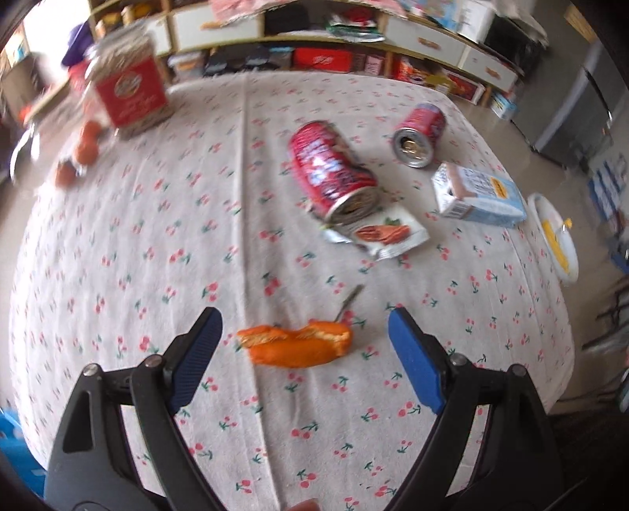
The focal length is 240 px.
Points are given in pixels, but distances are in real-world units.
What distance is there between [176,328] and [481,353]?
255 mm

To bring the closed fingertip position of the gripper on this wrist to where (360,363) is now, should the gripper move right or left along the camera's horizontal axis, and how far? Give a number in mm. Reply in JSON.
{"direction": "right", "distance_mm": 40}

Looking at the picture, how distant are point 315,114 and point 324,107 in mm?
22

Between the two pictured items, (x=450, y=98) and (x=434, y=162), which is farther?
(x=450, y=98)

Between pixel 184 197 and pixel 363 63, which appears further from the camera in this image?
pixel 363 63

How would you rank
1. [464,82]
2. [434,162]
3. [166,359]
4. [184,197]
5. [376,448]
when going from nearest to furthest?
1. [166,359]
2. [376,448]
3. [184,197]
4. [434,162]
5. [464,82]

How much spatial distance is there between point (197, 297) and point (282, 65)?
115.6 centimetres

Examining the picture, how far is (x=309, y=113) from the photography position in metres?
0.270

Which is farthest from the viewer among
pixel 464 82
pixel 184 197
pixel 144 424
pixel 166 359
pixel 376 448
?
pixel 464 82

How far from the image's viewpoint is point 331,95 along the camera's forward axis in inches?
11.57

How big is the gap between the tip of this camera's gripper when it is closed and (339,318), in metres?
0.050

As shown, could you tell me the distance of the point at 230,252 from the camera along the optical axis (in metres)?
0.180

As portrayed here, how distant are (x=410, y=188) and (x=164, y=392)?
0.256 m

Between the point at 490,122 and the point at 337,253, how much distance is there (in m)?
1.535

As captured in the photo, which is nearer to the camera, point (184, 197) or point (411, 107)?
point (184, 197)

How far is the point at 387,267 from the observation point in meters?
0.189

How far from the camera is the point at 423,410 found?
0.455ft

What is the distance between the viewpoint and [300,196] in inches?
8.42

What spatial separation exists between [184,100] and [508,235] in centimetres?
47.0

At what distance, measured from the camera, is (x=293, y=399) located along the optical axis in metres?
0.140

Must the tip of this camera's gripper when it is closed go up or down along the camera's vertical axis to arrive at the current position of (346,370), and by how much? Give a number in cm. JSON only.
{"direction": "down", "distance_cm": 5.2}

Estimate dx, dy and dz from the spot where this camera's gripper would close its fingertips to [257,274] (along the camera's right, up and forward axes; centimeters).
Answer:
(-3.4, 1.5, 4.5)

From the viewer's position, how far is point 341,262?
18.9cm

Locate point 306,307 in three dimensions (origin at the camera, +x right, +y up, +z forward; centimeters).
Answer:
(0.1, -4.4, 17.1)

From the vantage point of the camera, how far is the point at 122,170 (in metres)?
0.213

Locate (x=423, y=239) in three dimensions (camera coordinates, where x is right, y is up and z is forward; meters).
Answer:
(0.096, 0.007, 0.179)

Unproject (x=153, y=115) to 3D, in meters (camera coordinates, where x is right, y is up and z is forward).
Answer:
(-0.195, 0.171, 0.235)
